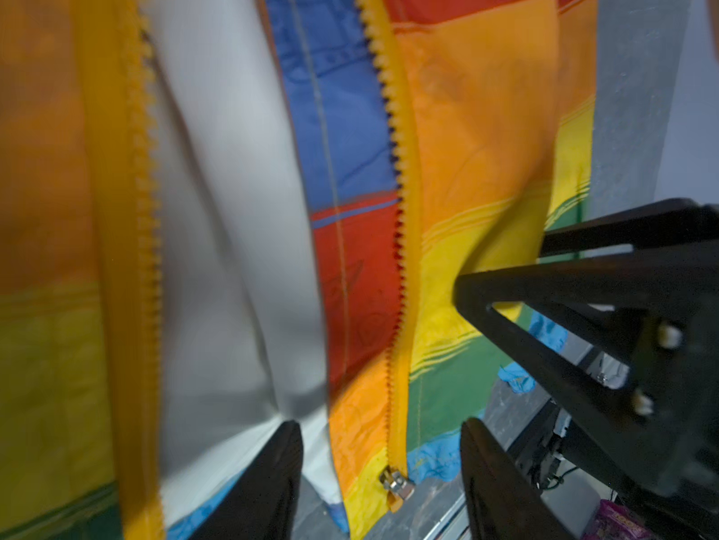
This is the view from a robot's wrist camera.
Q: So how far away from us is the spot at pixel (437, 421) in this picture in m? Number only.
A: 0.154
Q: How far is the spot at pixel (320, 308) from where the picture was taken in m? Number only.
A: 0.094
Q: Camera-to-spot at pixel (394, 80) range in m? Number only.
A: 0.077
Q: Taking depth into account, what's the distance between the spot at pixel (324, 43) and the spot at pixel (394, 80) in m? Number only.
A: 0.019
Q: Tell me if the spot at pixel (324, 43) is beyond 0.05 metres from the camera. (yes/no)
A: yes
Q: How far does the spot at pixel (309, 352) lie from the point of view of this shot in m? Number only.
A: 0.099
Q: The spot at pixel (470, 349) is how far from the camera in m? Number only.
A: 0.149
